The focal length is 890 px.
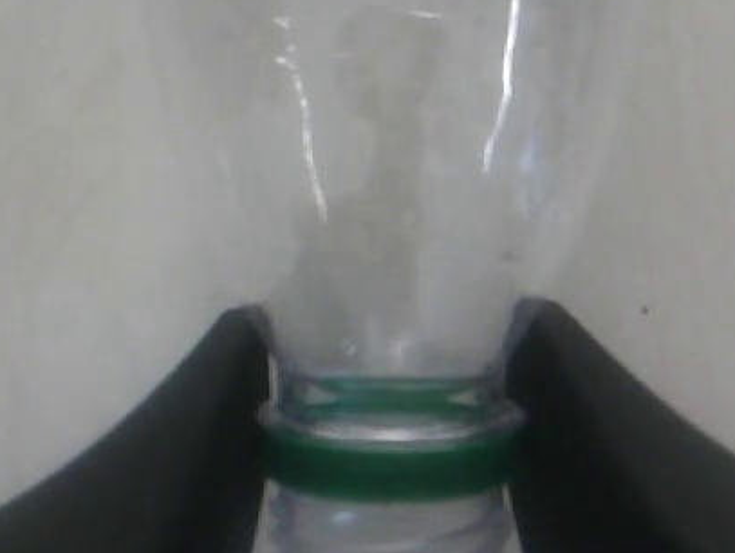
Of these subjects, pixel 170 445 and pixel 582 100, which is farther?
pixel 582 100

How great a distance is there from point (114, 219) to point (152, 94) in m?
0.022

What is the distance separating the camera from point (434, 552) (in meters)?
0.111

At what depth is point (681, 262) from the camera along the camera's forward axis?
0.481 feet

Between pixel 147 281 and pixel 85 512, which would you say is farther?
pixel 147 281

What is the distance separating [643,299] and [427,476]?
0.062 metres

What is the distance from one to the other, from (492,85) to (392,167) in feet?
0.070

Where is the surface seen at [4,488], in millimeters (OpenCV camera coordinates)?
(-60, 35, 153)

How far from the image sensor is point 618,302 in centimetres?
14.7

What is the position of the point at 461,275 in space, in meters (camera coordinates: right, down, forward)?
(0.015, 0.000, 0.143)

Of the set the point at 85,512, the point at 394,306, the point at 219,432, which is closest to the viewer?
the point at 85,512

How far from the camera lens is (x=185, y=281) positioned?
15.2 centimetres

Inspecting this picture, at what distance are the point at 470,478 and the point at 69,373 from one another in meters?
0.079

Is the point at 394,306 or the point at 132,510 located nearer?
the point at 132,510

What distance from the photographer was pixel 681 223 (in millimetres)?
147

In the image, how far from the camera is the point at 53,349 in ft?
0.502

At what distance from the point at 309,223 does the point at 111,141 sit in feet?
0.125

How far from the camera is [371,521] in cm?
10.7

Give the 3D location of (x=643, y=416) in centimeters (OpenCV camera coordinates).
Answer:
(2.7, 1.4, 8.8)

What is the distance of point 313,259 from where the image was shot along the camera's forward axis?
0.474 ft

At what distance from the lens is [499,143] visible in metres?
0.145

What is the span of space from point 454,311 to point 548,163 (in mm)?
31

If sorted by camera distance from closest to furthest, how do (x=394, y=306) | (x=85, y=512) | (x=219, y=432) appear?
1. (x=85, y=512)
2. (x=219, y=432)
3. (x=394, y=306)
